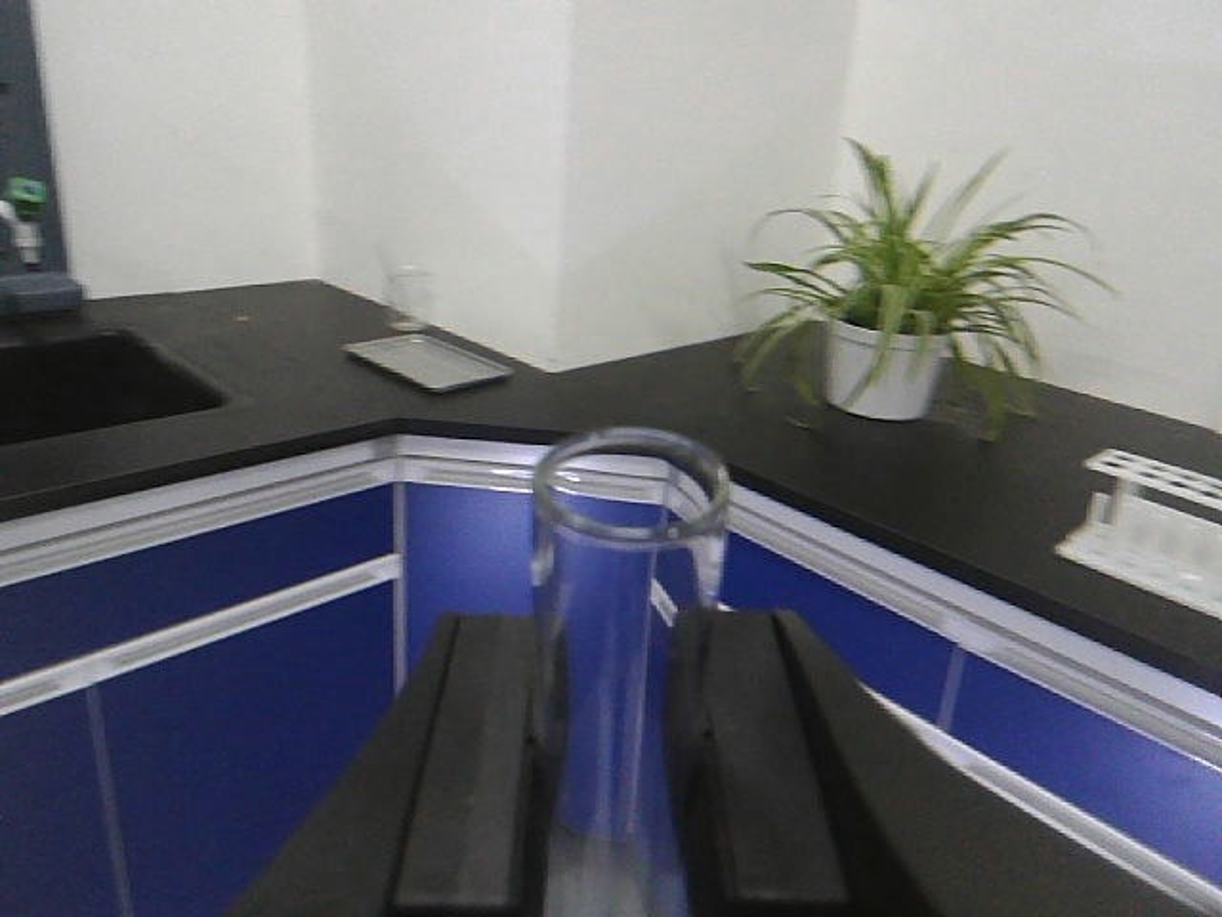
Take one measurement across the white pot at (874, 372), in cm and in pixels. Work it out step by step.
Actual span ~ 15.2 cm
Opposite edges: (824, 365), (936, 381)
Span in pixels = sqrt((936 - 824)**2 + (381 - 365)**2) = 113 px
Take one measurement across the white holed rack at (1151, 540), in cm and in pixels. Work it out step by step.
Actual span ~ 12.4 cm
Opposite edges: (1137, 585), (1177, 467)
Span in pixels = sqrt((1177 - 1137)**2 + (585 - 467)**2) = 125 px
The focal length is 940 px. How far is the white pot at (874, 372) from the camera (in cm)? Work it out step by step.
Distance = focal length * actual span / span in pixels = 940 * 15.2 / 113 = 126.4 cm
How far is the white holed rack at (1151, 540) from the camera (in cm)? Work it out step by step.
Distance = focal length * actual span / span in pixels = 940 * 12.4 / 125 = 93.2 cm
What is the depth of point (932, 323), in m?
1.181
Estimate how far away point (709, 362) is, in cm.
151.1
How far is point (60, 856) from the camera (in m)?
1.048
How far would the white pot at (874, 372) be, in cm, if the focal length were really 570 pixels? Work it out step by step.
Distance = focal length * actual span / span in pixels = 570 * 15.2 / 113 = 76.7 cm
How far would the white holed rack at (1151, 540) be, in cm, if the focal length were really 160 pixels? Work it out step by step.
Distance = focal length * actual span / span in pixels = 160 * 12.4 / 125 = 15.9 cm
